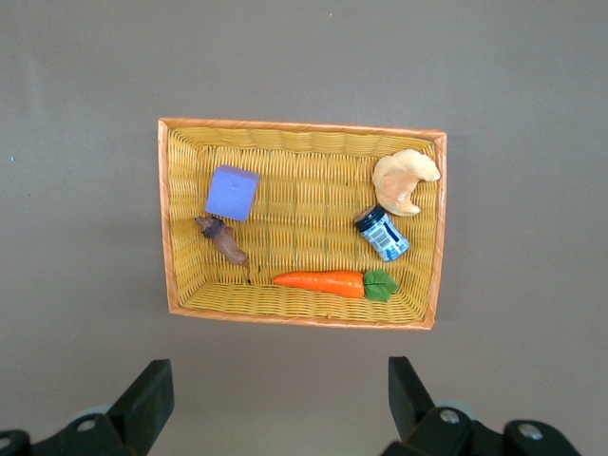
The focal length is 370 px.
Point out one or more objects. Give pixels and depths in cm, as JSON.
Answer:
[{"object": "tray", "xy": [304, 126], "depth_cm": 48.8}]

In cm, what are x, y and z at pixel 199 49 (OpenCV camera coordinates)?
(-15.9, -26.7, 54.2)

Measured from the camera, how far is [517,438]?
3.67 inches

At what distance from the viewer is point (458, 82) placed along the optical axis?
53.5 cm

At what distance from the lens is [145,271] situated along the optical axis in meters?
0.597

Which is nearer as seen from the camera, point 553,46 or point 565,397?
point 553,46

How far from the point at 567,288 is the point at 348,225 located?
14.32 inches

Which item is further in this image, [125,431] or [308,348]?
[308,348]

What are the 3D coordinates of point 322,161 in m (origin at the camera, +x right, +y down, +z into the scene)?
(0.024, -0.103, 0.555)

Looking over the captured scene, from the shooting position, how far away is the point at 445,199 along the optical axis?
0.509 metres

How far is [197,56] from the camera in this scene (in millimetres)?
544

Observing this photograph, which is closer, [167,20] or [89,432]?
[89,432]

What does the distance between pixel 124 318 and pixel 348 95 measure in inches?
20.06

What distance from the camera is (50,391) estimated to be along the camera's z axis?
2.088 ft

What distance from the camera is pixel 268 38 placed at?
536 mm

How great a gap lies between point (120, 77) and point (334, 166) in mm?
352

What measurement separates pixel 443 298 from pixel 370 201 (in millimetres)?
197

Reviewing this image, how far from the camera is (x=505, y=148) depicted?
54.8 cm
